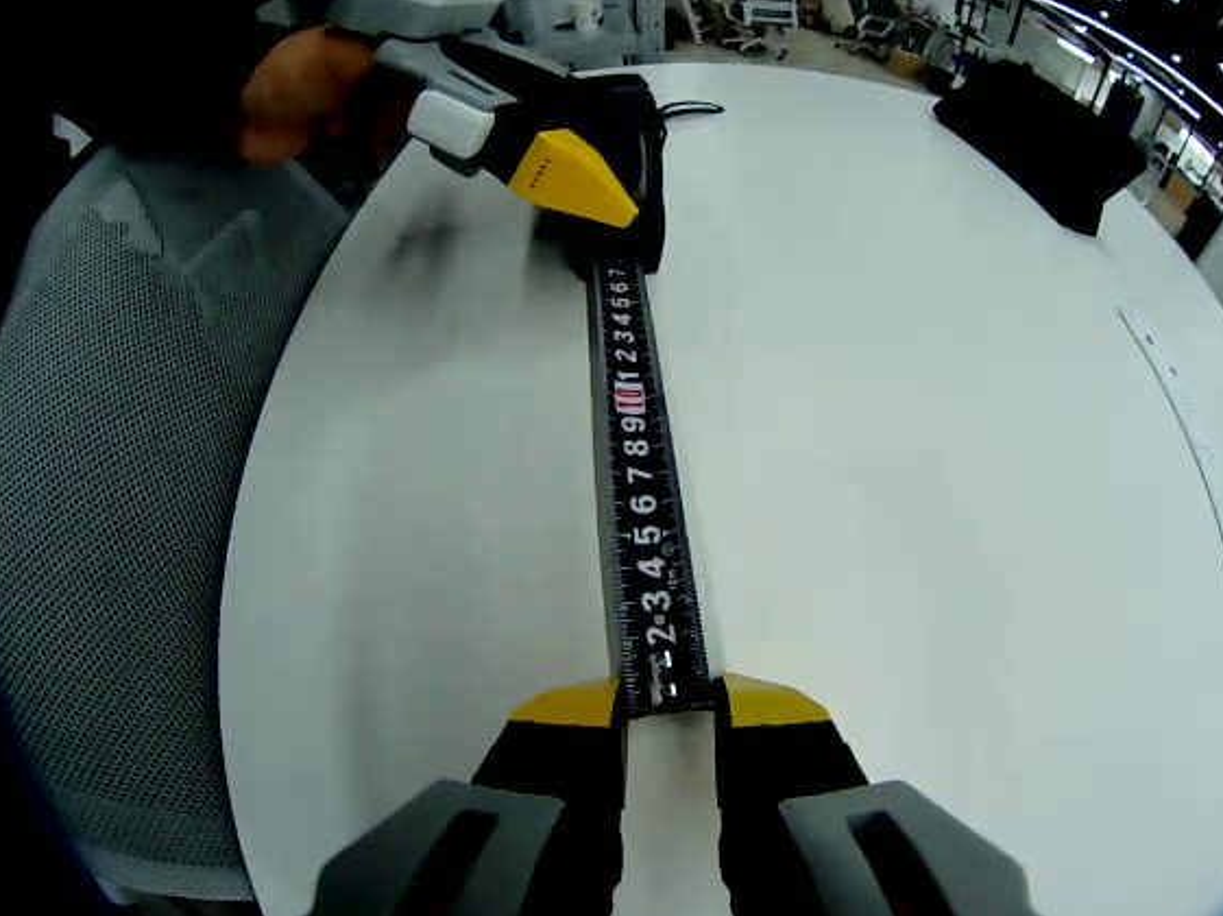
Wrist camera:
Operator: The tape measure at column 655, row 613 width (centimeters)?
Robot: 2 centimeters.
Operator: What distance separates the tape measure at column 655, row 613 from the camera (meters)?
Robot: 0.12 meters.
